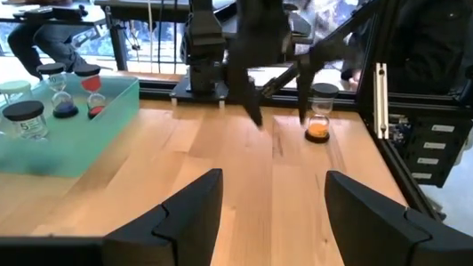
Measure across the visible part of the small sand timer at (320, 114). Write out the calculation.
Actual size ≈ 10.6 cm
Edge pixels: (317, 142), (325, 84)
Size in the image = √((325 − 317)² + (142 − 84)²) = 59 px
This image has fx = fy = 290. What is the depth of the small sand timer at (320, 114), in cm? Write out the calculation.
Depth = focal length × actual size / size in the image = 290 × 10.6 / 59 = 52.1 cm
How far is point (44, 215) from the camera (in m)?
0.360
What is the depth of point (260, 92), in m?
0.638
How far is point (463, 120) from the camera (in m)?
0.610
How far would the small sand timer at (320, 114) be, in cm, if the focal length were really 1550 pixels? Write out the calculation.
Depth = focal length × actual size / size in the image = 1550 × 10.6 / 59 = 278.5 cm
